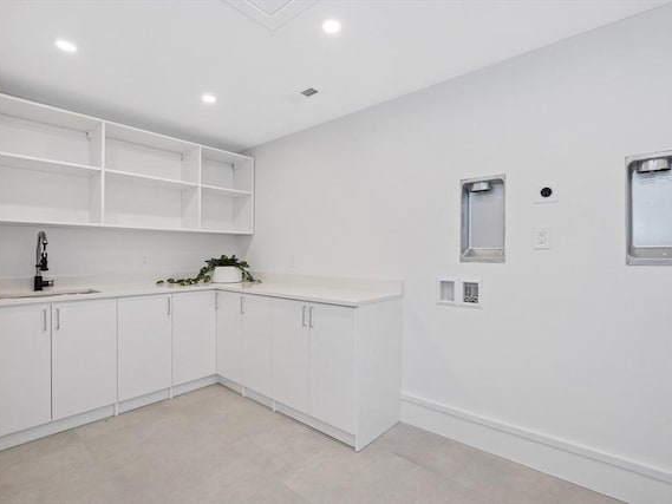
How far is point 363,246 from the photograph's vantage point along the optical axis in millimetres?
2698

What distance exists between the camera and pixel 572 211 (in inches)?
71.9

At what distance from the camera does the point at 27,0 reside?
1.55 metres

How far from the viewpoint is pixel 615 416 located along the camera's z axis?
1704mm

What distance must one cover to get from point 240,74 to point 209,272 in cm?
190

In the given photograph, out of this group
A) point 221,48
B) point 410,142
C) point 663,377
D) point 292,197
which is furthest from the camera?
point 292,197

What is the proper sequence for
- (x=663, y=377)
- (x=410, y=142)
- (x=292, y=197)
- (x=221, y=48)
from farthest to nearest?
1. (x=292, y=197)
2. (x=410, y=142)
3. (x=221, y=48)
4. (x=663, y=377)

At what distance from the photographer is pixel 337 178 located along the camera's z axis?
2881mm

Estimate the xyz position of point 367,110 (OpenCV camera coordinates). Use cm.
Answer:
(25, -112, 268)

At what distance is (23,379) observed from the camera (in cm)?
208

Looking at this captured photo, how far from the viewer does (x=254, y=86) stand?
2358mm

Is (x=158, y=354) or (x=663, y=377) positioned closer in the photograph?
(x=663, y=377)

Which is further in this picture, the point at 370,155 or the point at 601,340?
the point at 370,155

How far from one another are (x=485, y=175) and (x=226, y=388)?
2703 millimetres

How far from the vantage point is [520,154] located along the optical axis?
200cm

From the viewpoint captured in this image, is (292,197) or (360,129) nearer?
(360,129)

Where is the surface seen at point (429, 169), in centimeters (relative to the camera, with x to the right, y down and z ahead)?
(64, -57, 236)

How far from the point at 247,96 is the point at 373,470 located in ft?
8.47

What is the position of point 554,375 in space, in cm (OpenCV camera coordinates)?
(119, 68, 187)

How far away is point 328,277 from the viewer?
2.91 metres

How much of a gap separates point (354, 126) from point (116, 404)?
2.78 meters

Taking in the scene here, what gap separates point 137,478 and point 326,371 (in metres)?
1.15

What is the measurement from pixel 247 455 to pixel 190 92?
8.01ft
